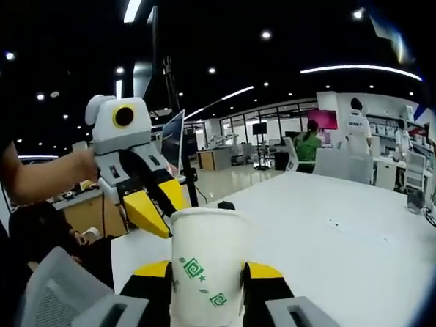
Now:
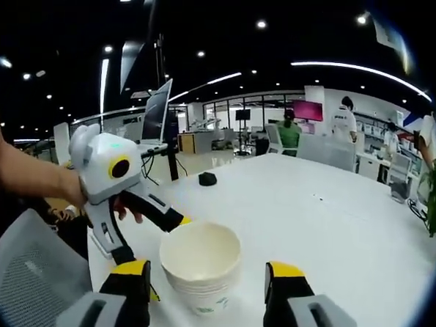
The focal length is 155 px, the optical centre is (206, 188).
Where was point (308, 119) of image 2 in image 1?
[323, 128]
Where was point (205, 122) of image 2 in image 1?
[223, 138]
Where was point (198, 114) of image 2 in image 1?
[216, 130]
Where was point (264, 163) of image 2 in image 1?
[280, 183]
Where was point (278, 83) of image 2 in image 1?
[290, 93]
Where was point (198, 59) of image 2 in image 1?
[209, 75]
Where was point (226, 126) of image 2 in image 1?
[244, 141]
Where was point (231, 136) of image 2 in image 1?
[250, 151]
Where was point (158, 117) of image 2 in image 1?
[174, 149]
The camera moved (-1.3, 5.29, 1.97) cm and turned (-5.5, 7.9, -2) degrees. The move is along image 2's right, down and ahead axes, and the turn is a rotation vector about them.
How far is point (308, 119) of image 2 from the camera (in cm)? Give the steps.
In image 1: (323, 128)
Lens distortion: too large to triangulate
Depth by eye ≈ 212.2 cm
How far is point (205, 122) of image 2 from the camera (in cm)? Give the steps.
In image 1: (223, 138)
Lens distortion: too large to triangulate
Depth by eye ≈ 498.7 cm
